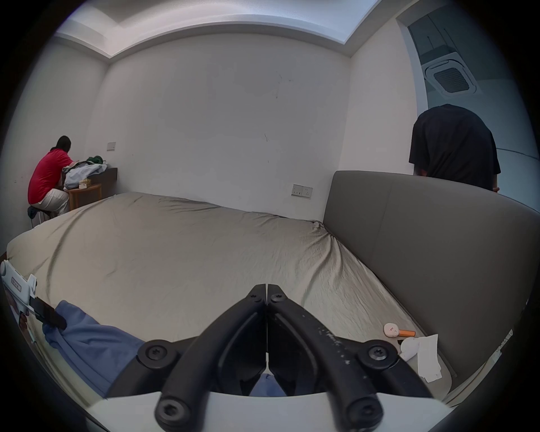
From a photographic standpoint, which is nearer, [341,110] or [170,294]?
[170,294]

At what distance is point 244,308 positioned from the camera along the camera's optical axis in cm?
7.7

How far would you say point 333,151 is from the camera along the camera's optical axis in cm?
129.0

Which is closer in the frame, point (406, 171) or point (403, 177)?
point (403, 177)

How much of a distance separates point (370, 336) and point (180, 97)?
2012 millimetres

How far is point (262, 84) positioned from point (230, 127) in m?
0.502

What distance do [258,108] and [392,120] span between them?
1.037m

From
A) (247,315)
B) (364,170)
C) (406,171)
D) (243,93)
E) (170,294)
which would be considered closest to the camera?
(247,315)

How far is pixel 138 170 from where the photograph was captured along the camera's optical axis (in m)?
1.228

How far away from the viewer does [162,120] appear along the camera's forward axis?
1.119 metres

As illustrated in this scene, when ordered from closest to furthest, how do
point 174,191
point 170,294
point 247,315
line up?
point 247,315
point 170,294
point 174,191

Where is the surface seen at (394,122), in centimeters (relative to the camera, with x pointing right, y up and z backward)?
(71.2, 53.8, -62.5)

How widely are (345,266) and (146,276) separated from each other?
2.753 feet

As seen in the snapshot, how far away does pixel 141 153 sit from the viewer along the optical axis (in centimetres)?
118.6

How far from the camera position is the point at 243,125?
1202mm

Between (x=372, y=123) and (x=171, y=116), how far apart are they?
1.689 meters

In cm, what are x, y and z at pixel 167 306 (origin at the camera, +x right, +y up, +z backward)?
(-27.3, -23.8, -32.3)

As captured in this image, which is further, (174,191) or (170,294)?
(174,191)

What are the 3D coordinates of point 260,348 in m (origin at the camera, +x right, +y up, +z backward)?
(-0.006, -0.083, -0.078)

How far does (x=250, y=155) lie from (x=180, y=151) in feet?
2.128

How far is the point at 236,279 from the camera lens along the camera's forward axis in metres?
0.514

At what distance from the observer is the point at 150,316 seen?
0.886ft

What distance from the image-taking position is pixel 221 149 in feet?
4.092
